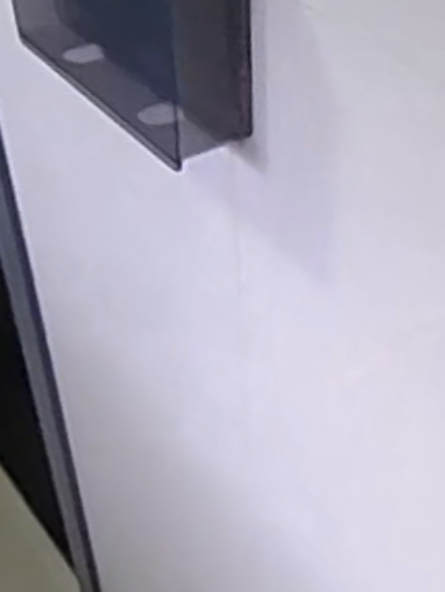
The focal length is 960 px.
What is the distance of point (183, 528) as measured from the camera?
137.8cm

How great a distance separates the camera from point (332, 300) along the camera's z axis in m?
1.30

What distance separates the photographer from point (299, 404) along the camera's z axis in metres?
1.33

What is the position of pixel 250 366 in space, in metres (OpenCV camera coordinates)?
(0.040, 0.096, 1.324)

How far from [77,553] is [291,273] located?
472mm

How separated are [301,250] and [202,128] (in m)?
0.76

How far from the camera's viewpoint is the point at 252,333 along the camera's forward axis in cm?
130.7

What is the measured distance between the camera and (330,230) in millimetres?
1286

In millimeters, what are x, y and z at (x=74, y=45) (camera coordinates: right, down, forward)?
(-92, -158, 620)

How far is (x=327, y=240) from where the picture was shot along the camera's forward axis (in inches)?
50.60

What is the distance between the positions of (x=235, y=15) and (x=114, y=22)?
0.13 metres

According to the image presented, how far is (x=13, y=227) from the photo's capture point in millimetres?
988

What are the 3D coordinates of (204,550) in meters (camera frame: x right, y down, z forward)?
(-0.023, 0.357, 1.371)

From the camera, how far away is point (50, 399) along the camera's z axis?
3.682 feet

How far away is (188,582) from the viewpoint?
4.486ft
